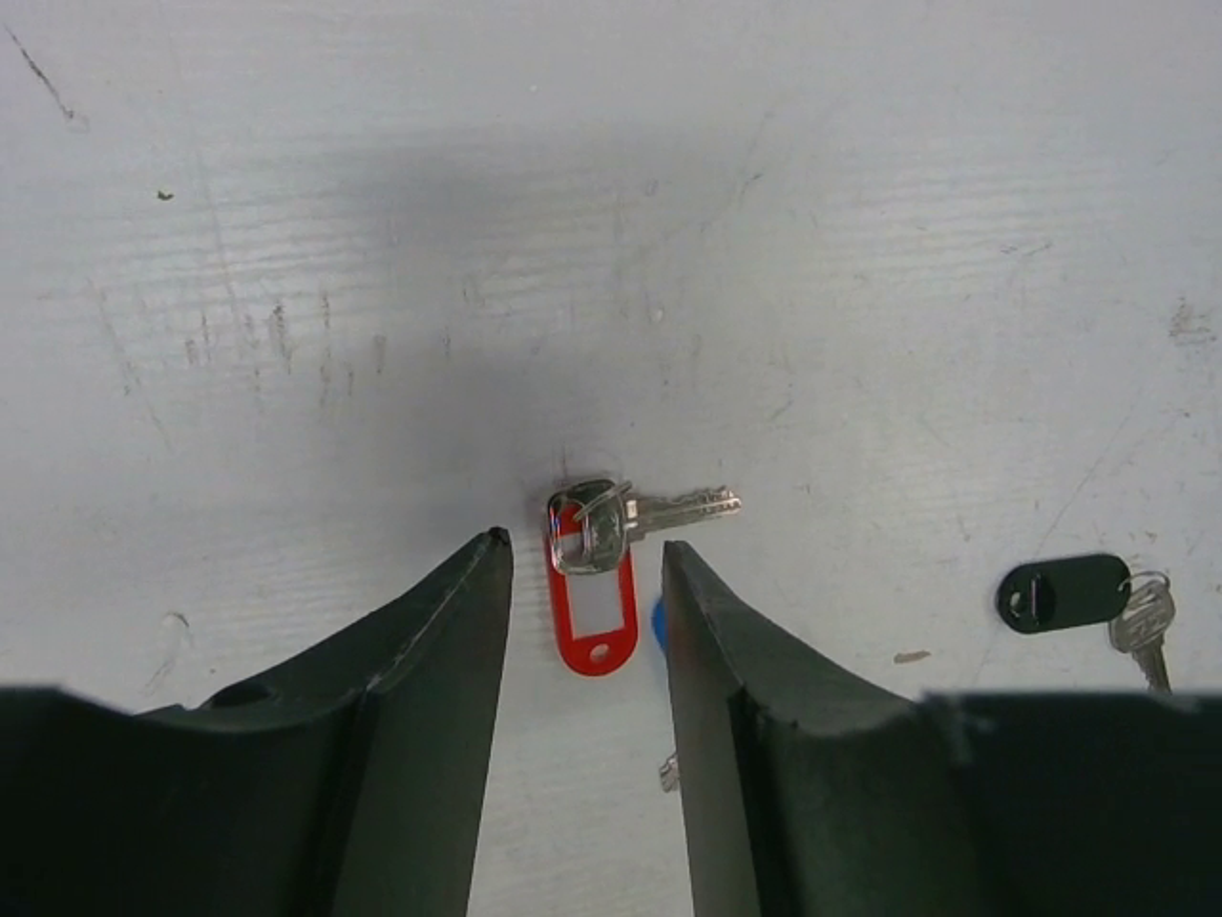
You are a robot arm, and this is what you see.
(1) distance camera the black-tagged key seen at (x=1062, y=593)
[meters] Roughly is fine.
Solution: approx. 0.23 meters
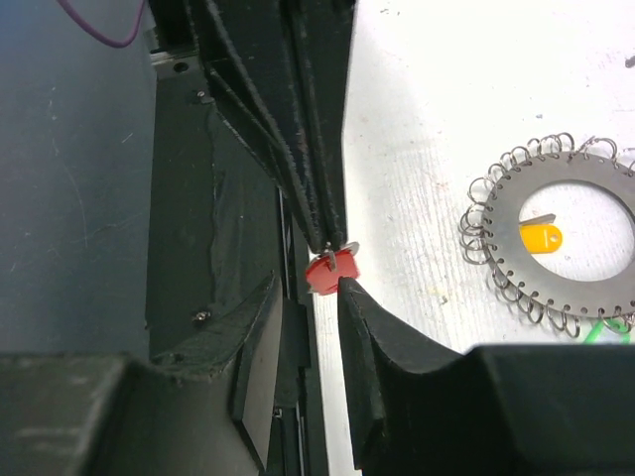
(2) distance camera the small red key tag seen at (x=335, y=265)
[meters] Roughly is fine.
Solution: approx. 0.15 meters
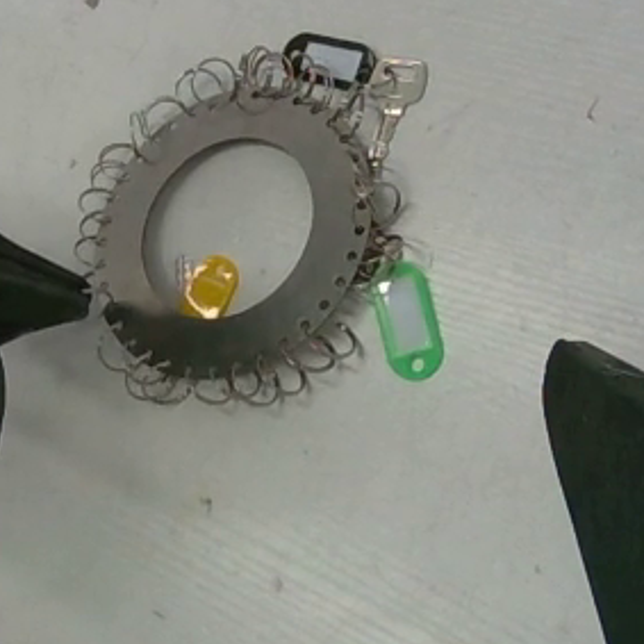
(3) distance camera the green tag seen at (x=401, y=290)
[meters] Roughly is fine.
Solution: approx. 0.36 meters
